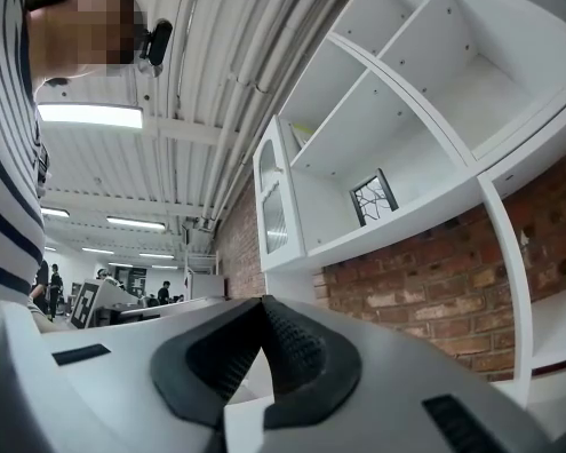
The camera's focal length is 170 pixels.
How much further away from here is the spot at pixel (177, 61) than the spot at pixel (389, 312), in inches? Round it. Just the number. 16
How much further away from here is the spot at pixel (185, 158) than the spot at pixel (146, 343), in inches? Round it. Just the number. 79
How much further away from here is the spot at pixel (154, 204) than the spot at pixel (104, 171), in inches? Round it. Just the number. 40
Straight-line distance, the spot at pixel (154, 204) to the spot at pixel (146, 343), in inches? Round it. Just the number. 147
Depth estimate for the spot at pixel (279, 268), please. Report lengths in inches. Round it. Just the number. 25
